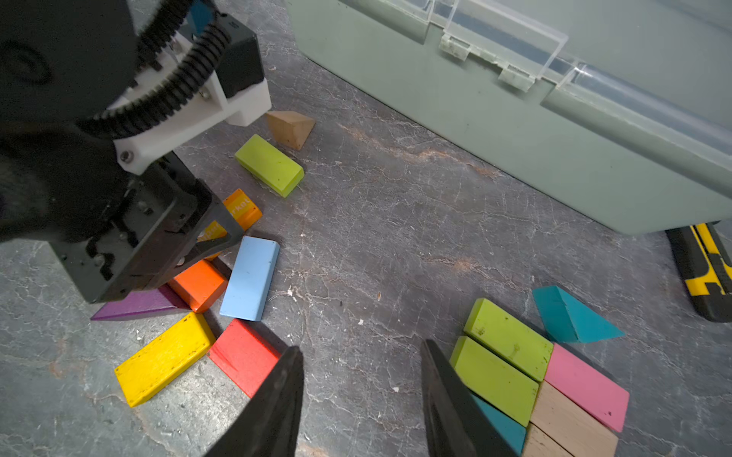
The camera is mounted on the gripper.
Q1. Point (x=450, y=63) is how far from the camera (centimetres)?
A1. 19.9 centimetres

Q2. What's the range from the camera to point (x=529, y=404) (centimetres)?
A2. 18.6 centimetres

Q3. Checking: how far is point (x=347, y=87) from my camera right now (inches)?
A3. 11.7 inches

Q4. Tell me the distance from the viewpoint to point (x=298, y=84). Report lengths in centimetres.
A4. 29.6 centimetres

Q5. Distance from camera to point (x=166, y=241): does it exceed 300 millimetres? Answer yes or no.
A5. No

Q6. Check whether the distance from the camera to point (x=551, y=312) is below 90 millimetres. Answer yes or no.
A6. No

